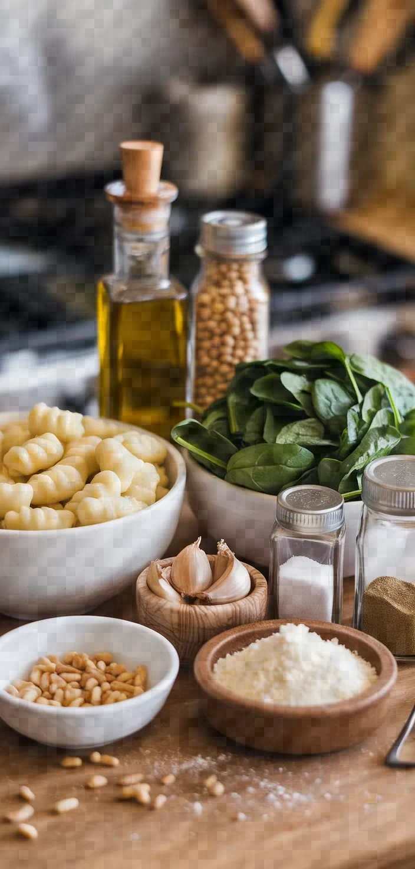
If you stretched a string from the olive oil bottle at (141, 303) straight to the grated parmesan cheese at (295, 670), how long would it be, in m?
About 0.307 meters
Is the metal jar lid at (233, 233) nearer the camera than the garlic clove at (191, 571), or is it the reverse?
The garlic clove
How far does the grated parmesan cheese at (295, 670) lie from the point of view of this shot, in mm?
About 703 millimeters
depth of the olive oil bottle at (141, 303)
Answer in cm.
About 90.4 centimeters
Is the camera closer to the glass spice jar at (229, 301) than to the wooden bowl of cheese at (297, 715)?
No
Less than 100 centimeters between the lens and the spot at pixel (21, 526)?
Yes
